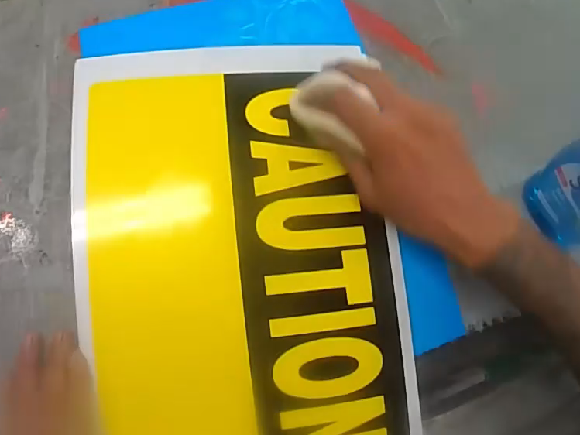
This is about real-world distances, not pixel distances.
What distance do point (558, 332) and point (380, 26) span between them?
317 millimetres

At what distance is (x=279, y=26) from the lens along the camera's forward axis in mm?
409

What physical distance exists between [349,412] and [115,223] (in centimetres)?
22.3

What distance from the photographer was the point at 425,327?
0.363 meters

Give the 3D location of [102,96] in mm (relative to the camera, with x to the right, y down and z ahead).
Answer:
(-152, -98, 356)

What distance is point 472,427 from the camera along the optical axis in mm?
347

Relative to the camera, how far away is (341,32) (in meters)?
0.417

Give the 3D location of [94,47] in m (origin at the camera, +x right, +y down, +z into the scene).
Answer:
(-0.170, -0.148, 0.371)

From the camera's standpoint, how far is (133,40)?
377mm

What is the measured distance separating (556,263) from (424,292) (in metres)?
0.110

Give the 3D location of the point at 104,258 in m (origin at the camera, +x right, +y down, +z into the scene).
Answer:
(-0.134, 0.030, 0.327)

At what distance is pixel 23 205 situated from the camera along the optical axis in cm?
33.4

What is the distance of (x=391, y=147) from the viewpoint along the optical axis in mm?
317

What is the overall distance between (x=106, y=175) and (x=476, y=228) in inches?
10.73

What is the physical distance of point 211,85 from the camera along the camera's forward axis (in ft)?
1.228

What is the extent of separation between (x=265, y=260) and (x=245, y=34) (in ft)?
0.659

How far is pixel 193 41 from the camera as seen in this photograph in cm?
38.8
